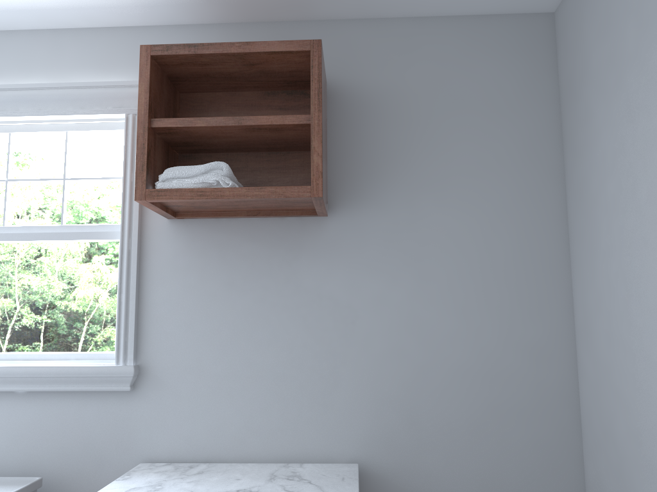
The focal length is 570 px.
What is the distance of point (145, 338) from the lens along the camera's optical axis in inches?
88.3

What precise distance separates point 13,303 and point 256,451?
1306 centimetres

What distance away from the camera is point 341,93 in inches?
92.0

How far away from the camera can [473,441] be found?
2.13m

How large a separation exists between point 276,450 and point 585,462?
1146mm

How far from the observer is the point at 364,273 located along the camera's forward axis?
224 cm

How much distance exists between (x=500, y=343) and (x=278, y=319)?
86 centimetres

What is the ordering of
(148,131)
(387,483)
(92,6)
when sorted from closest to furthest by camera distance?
(148,131) → (387,483) → (92,6)

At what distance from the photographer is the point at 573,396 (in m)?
2.14

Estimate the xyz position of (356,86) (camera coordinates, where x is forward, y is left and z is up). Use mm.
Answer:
(2339, -115, 655)

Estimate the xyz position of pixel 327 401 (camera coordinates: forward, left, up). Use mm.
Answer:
(2177, 4, -598)

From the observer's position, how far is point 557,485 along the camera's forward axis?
2099 mm

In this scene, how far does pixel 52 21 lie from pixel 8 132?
510mm

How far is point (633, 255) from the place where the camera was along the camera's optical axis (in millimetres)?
1708

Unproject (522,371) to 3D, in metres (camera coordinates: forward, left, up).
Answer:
(2.16, -0.74, -0.48)

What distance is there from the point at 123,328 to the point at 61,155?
1405 cm

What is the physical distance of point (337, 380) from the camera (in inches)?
86.0

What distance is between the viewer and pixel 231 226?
228cm

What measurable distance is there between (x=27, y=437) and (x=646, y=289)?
88.6 inches

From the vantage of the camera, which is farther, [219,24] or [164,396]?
[219,24]

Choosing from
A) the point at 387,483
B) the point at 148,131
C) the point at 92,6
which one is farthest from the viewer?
the point at 92,6

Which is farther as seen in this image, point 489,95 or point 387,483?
point 489,95

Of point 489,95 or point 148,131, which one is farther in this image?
point 489,95
